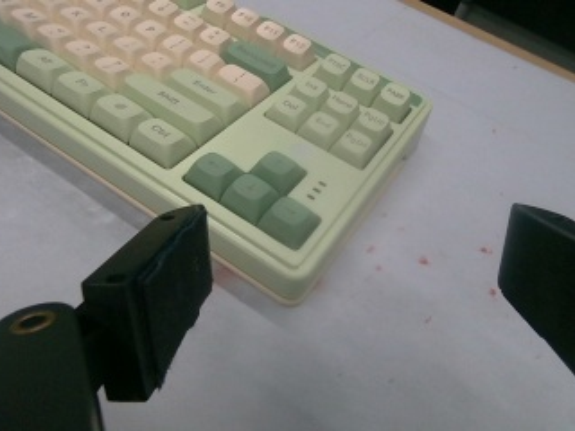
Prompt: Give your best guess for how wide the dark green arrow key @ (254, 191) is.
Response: 1.7 centimeters

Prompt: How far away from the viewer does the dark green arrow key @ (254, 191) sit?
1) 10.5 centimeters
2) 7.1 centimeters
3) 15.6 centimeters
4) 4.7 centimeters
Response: 3)

